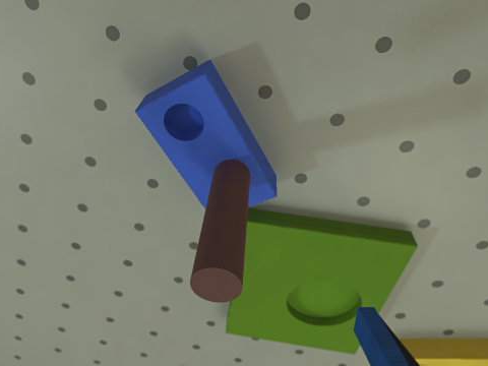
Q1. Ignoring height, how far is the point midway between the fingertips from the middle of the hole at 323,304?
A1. approximately 5.3 inches

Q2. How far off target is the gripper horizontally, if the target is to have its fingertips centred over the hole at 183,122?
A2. approximately 0.9 inches

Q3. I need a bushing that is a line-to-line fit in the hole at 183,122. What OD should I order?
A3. approximately 0.8 inches

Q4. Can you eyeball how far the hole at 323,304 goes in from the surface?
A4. approximately 0.3 inches

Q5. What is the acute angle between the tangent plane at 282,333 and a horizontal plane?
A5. approximately 0 deg

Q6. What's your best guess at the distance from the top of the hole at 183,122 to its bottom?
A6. approximately 0.4 inches

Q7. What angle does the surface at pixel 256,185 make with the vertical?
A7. approximately 90 deg

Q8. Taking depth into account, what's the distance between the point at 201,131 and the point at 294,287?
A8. approximately 4.9 inches

